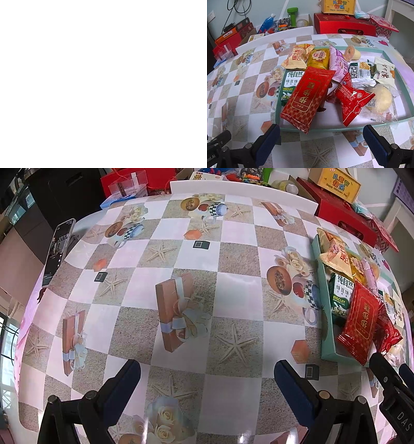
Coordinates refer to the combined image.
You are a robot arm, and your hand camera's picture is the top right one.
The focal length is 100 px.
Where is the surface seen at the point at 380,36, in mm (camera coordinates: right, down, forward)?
(462, -350, 505)

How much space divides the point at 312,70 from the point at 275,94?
0.348 ft

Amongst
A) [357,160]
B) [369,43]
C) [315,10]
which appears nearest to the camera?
[357,160]

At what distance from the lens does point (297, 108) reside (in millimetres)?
156

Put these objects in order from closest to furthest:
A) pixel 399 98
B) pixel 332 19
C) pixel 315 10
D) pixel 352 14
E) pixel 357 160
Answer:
pixel 357 160
pixel 399 98
pixel 332 19
pixel 352 14
pixel 315 10

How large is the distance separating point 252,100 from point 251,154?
20.1 centimetres

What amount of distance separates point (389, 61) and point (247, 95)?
0.42m

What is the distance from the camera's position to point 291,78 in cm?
20.6

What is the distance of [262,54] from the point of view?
0.34 metres

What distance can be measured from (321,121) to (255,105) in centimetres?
16.2

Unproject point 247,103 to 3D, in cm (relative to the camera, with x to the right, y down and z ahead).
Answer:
(-16.7, 4.7, 22.1)

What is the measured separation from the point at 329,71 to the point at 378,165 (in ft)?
0.68

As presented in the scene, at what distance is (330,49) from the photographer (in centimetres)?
24.5

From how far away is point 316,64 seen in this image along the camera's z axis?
214 mm

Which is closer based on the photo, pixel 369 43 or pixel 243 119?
pixel 243 119

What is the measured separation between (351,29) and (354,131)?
0.50 m

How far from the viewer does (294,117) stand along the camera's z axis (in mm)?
148

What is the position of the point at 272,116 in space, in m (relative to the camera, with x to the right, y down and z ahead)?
(-0.084, 0.067, 0.197)

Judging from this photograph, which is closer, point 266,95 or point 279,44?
point 266,95

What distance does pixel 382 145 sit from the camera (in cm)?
5.5

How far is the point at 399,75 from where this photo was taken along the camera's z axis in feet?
0.61

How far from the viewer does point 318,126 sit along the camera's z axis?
0.562ft

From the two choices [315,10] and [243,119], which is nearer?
[243,119]
